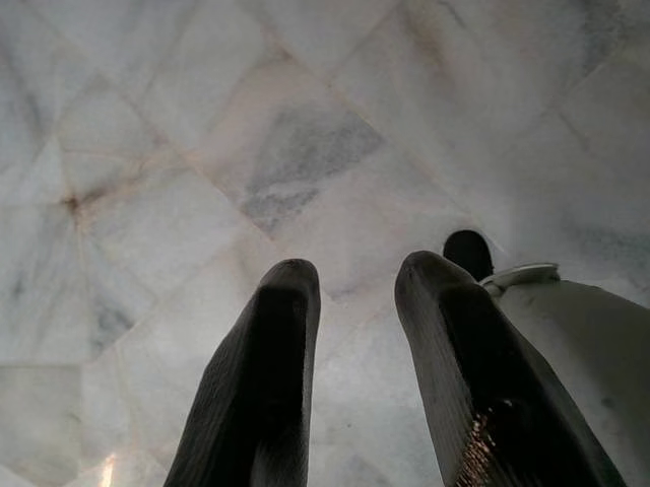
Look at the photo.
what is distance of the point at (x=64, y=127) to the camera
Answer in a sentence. The point at (x=64, y=127) lies at roughly 798 millimetres from the camera.
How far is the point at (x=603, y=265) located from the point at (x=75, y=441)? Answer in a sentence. The distance separating the point at (x=603, y=265) and the point at (x=75, y=441) is roughly 992 millimetres.
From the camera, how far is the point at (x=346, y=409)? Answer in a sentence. The point at (x=346, y=409) has a depth from the camera of 677 millimetres.
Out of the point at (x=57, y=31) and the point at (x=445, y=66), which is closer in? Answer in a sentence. In the comparison between the point at (x=57, y=31) and the point at (x=445, y=66), the closer to the camera is the point at (x=445, y=66).
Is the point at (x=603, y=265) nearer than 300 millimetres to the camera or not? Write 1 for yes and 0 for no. 0
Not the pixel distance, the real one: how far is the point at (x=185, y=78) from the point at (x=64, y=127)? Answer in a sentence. Measured in 3D, the distance from the point at (x=185, y=78) to the point at (x=64, y=127) is 279 millimetres.
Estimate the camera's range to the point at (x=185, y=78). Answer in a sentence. The point at (x=185, y=78) appears at a camera distance of 723 millimetres.
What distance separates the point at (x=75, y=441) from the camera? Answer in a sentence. The distance between the camera and the point at (x=75, y=441) comes out to 817 millimetres.
